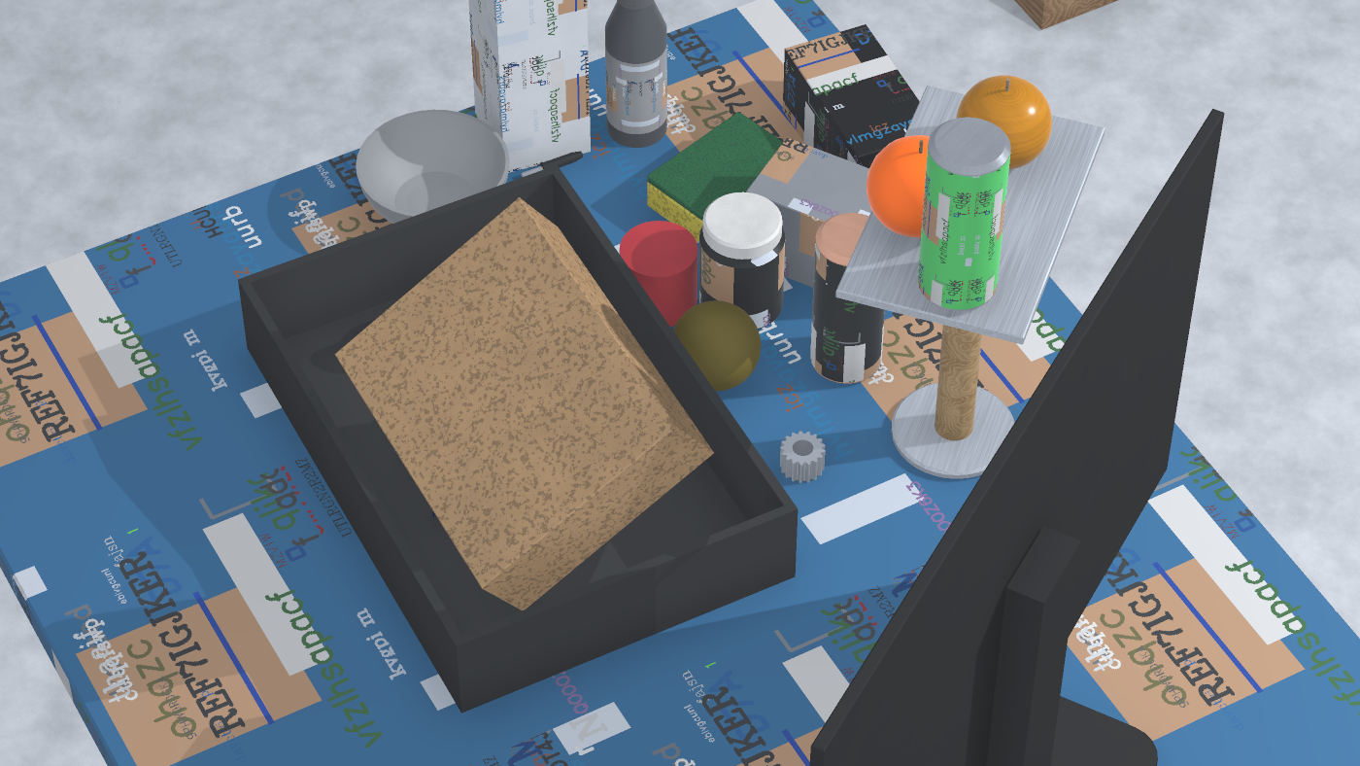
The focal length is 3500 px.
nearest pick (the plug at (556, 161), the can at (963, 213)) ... The can.
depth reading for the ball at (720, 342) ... 2.54 meters.
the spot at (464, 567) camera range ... 2.48 meters.
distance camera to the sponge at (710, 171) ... 2.70 meters.
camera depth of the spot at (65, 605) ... 2.46 meters.
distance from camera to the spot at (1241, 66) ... 4.06 meters.
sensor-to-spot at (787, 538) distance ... 2.44 meters.
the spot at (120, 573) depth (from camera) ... 2.48 meters.
